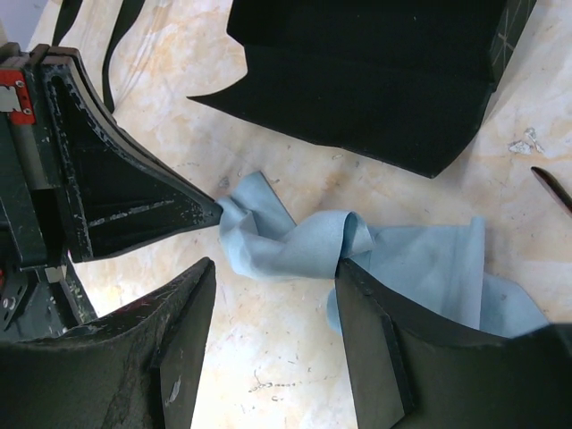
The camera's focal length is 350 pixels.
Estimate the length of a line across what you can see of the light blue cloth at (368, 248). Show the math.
Real size ≈ 15.7 cm
Edge pixels: (222, 214), (513, 282)
Size in the image = √((513 − 222)² + (282 − 214)²) = 299 px
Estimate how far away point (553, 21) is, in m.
0.149
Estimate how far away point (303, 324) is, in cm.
18.9
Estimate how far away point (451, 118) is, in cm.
15.9
